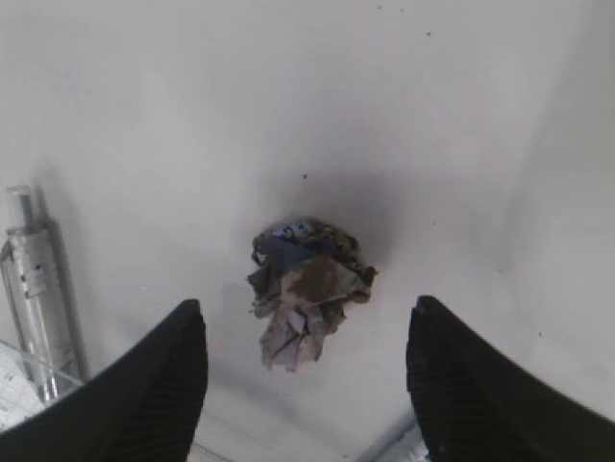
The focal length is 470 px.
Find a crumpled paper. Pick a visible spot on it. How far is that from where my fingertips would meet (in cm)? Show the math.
Where the fingertips would meet: at (304, 311), depth ≈ 12.1 cm
Crumpled paper: at (307, 290), depth ≈ 12.3 cm
Forward = object depth − fingertip depth = 12.3 − 12.1 = 0.2 cm
Right of the fingertips ≈ 0.1 cm
Down from the fingertips ≈ -0.5 cm
Straight-line distance = √(forward² + right² + down²) = √(0.2² + 0.1² + (-0.5)²) = 0.5 cm
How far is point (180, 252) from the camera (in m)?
0.143
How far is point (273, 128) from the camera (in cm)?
13.5
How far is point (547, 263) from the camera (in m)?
0.146
